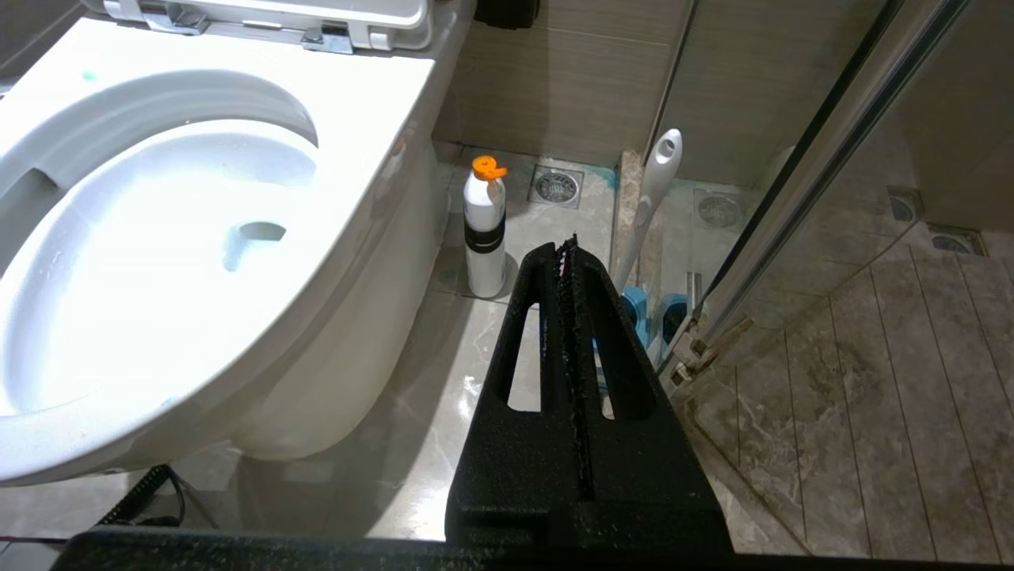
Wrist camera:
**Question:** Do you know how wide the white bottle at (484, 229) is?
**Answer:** I'd put it at 55 millimetres.

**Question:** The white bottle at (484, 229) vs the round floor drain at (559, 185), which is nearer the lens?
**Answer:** The white bottle is the nearer one.

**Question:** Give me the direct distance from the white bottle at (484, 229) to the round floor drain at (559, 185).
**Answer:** Roughly 314 millimetres.

